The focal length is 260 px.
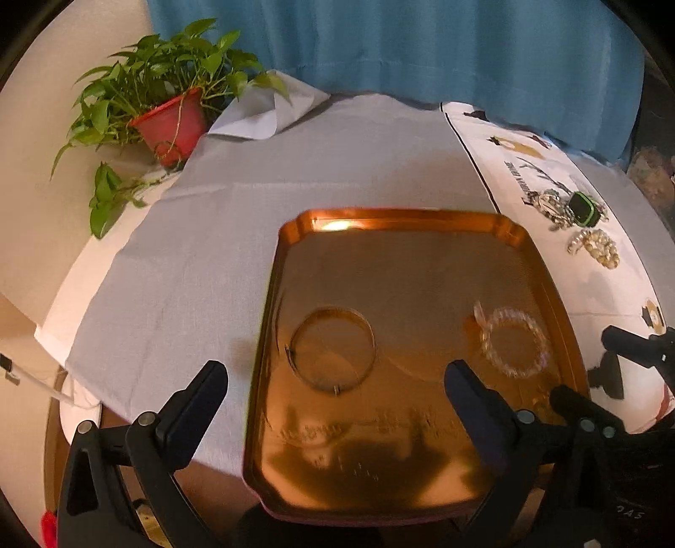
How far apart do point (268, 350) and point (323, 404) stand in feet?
0.182

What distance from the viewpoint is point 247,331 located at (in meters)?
0.195

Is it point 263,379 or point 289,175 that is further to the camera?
point 289,175

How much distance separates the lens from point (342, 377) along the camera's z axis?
0.169m

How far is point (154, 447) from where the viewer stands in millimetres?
49

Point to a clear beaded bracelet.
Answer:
(513, 342)

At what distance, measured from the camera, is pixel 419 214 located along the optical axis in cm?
24.3

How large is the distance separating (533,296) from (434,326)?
10.6 centimetres

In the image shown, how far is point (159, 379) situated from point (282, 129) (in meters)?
0.454

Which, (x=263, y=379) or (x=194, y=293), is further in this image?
(x=194, y=293)

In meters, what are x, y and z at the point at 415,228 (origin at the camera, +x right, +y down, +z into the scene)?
(0.079, -0.057, 0.245)

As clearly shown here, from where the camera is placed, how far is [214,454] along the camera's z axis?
140 mm

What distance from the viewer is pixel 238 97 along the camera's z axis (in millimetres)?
319

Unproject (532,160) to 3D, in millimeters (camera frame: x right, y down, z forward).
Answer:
(366, -234, 337)

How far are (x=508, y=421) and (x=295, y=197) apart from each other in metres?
0.292

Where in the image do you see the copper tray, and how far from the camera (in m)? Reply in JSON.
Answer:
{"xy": [401, 219], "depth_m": 0.245}

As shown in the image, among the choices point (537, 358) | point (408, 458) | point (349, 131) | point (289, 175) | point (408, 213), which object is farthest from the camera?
point (349, 131)

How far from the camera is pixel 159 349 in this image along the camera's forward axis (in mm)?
189

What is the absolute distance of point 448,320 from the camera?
0.606ft

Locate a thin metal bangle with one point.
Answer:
(333,350)
